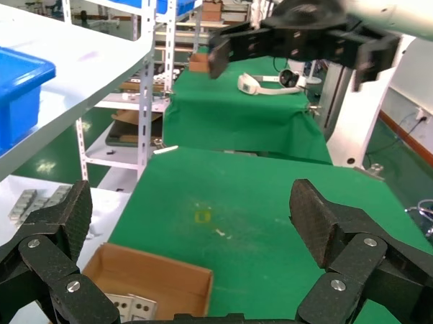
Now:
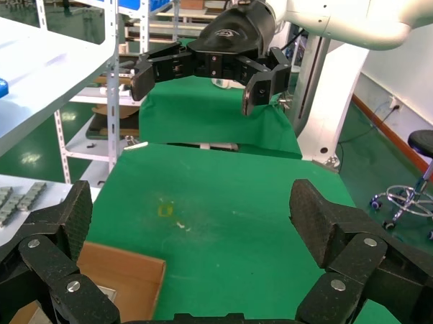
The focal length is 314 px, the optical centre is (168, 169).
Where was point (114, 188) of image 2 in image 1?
[145, 192]
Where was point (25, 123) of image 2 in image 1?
[65, 116]
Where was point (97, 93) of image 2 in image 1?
[119, 98]
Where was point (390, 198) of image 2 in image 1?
[422, 213]
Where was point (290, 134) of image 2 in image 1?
[320, 142]
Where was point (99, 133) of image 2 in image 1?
[119, 140]
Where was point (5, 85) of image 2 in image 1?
[52, 67]
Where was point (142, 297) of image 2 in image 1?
[185, 310]
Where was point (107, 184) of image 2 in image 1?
[138, 189]
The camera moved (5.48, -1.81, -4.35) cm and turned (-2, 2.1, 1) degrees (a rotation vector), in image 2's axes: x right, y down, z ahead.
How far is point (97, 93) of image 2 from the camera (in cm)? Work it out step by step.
In image 1: (119, 98)
Lens distortion: small
Without the rotation = (119, 98) rotated by (2, -2.1, -1) degrees = (105, 87)
Shift in x = 105 − 97 = 8 px, too small to triangulate
Depth by eye ≈ 164.8 cm
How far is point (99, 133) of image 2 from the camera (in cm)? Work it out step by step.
In image 1: (119, 140)
Lens distortion: small
Without the rotation = (119, 140) rotated by (2, -2.1, -1) degrees = (106, 130)
Shift in x = 106 − 99 = 7 px, too small to triangulate
Depth by eye ≈ 195.4 cm
